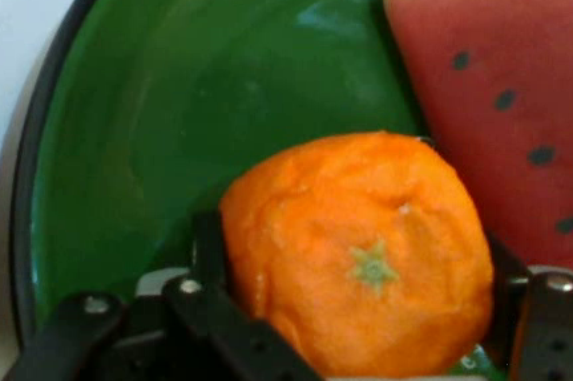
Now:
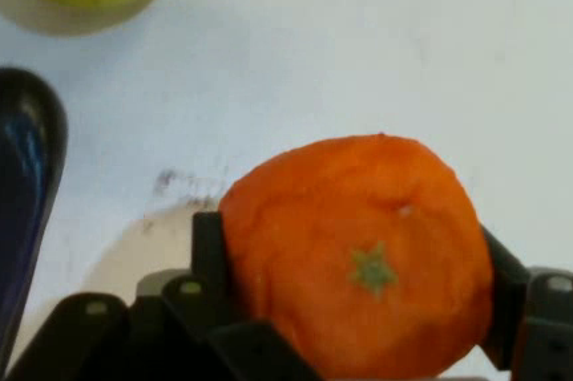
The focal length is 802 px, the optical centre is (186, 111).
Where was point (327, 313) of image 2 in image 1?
moved
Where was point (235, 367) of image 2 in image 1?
on the gripper
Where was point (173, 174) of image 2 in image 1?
out of view
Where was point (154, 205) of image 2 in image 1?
out of view
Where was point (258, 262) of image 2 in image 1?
moved
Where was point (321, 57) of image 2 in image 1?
out of view
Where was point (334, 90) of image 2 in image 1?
out of view
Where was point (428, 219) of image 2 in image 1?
moved
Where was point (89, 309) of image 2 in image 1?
on the gripper
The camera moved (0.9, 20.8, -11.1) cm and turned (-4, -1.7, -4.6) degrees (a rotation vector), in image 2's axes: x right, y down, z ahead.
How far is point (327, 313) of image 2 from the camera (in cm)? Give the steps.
Same point in image 1: it moved, so can't triangulate
Depth by eye ≈ 14.2 cm
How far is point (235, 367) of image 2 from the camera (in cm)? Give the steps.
Same point in image 1: it moves with the camera, so can't triangulate
Depth by eye ≈ 10.3 cm
